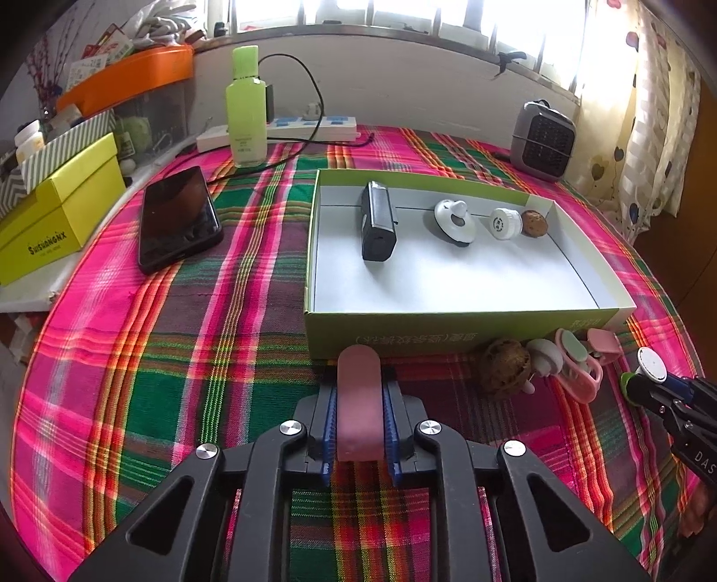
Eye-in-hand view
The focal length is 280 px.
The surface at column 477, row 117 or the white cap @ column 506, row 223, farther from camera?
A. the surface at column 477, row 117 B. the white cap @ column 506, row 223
A
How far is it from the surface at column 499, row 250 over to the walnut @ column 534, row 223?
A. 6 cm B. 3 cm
A
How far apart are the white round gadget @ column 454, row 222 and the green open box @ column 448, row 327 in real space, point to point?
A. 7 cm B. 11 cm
B
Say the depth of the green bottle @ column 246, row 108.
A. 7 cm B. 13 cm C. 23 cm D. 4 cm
C
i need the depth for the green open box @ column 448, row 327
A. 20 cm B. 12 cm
B
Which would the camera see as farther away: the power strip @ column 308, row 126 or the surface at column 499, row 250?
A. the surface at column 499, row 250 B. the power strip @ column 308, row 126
B
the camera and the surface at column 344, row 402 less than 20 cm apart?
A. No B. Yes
B
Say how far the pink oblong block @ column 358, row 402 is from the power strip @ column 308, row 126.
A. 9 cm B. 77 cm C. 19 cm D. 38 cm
D
